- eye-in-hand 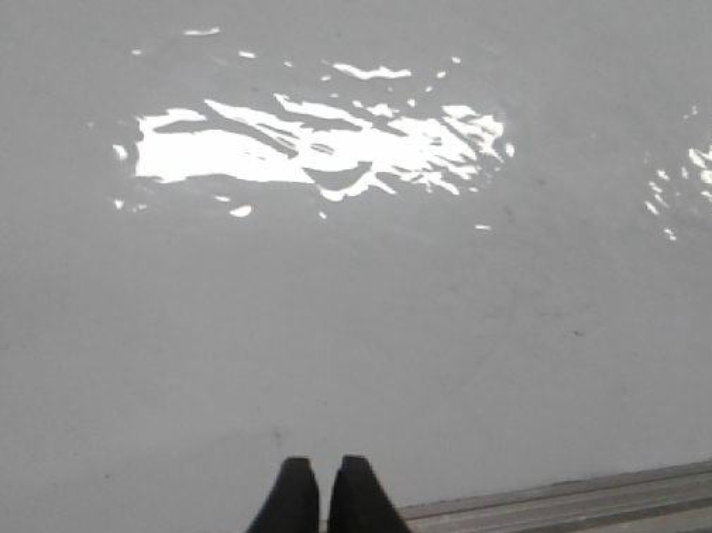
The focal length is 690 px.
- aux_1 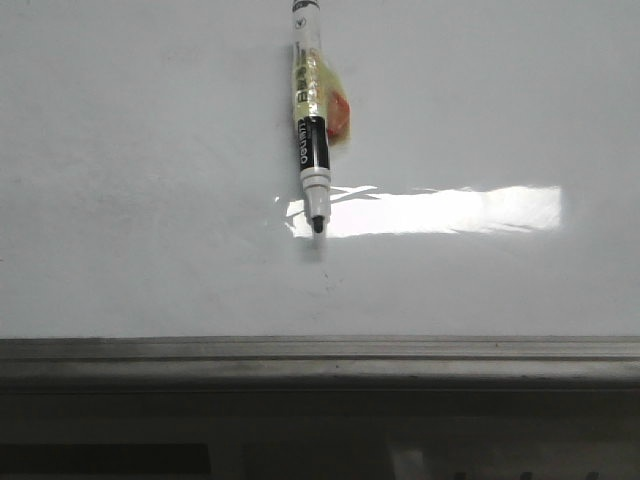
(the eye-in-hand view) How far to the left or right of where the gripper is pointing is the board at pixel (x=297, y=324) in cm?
left by 0.7
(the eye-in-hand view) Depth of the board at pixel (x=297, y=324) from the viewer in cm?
18.7
